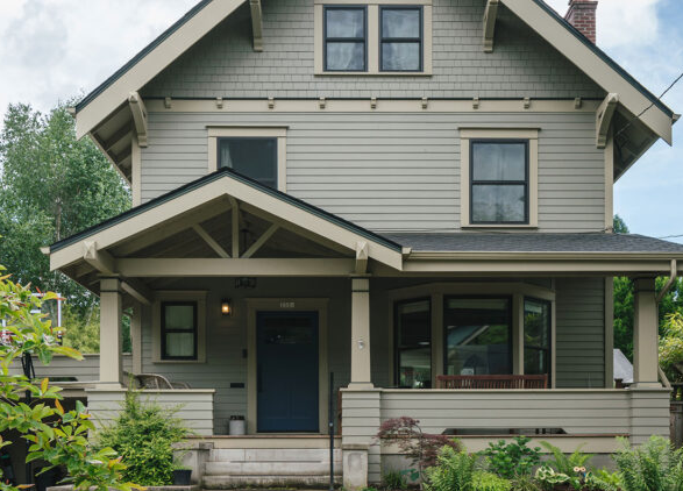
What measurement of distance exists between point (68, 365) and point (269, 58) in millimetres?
6343

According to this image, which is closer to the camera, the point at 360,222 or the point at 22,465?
the point at 360,222

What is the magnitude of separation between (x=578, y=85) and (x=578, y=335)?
4.15 m

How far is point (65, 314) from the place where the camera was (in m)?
35.6

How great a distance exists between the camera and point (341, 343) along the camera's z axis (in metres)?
15.3

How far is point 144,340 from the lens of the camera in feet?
50.6

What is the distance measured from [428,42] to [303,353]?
5.56 m

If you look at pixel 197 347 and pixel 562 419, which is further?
pixel 197 347

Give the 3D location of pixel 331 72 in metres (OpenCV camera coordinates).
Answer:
(-0.17, -2.85, 15.23)

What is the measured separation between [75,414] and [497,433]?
9352mm

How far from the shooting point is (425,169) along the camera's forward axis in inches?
595

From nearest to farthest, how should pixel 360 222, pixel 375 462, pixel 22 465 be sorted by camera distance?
1. pixel 375 462
2. pixel 360 222
3. pixel 22 465

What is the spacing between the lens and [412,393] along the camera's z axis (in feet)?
42.2

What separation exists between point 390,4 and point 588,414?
734cm

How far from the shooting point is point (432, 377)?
14604 mm

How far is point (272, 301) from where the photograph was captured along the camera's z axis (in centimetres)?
1533

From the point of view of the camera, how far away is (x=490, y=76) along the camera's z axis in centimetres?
1517

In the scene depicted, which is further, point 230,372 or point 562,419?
point 230,372

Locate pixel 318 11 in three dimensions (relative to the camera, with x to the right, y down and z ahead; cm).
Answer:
(-38, -387, 1527)

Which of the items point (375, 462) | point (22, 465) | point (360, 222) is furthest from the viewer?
point (22, 465)

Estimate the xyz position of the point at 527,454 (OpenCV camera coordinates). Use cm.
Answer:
(241, 271, 1180)

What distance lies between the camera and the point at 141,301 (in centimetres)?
1492

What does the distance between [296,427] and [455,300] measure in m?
3.38
